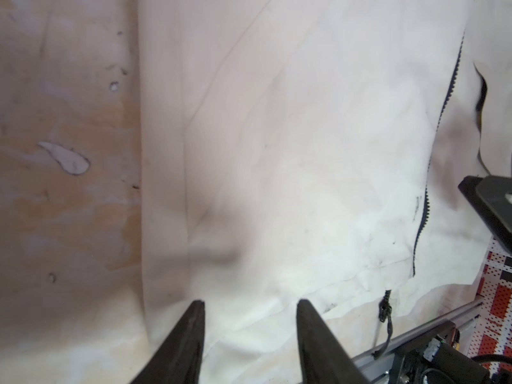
**Question:** How far ahead of the fingertips is the small dark zipper slider at (384, 310), measured along the gripper's pointing direction (cm)? Use a full sentence.
**Answer:** Along the tool axis, the small dark zipper slider at (384, 310) sits beyond the tool tip by 8.9 cm.

**Question:** what's the side-to-side gap from the fingers to the small dark zipper slider at (384, 310)
Answer in cm. Use a full sentence.
**Answer:** The lateral shift required before the jaws line up with the small dark zipper slider at (384, 310) is 14.5 cm right.

